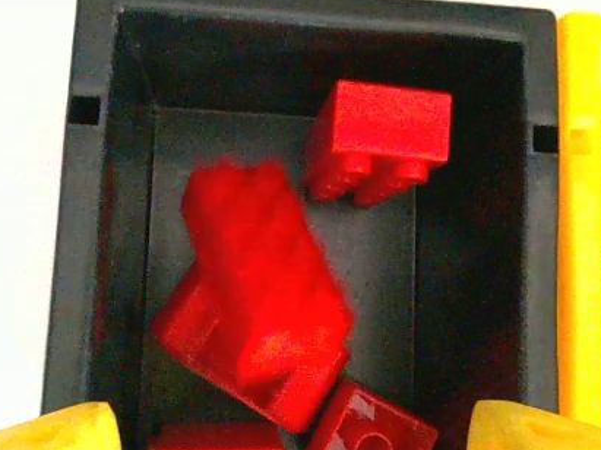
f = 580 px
> how do i move the hand so it points straight at the black bin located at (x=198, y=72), left/right and up/down
Roughly is fine.
left 3 cm; up 4 cm
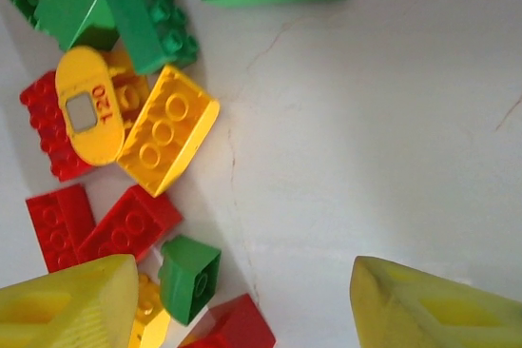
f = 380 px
> how do i move the hand so it points straight at the larger red lego located at (x=232, y=337), left/right and up/down
Roughly is fine.
left 1 cm; down 10 cm
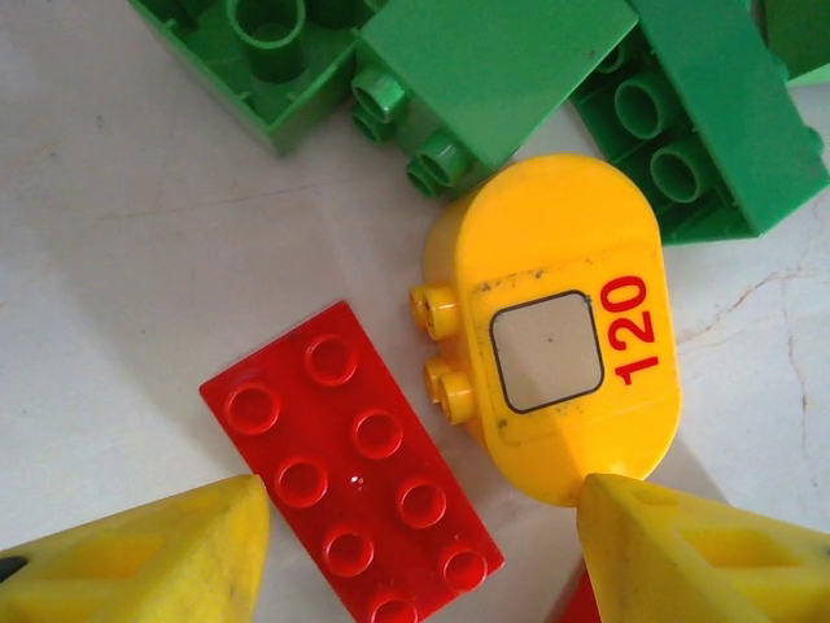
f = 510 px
> how do i move the hand so it points straight at the small green brick located at (x=687, y=107), left/right and up/down
Roughly is fine.
right 5 cm; up 7 cm
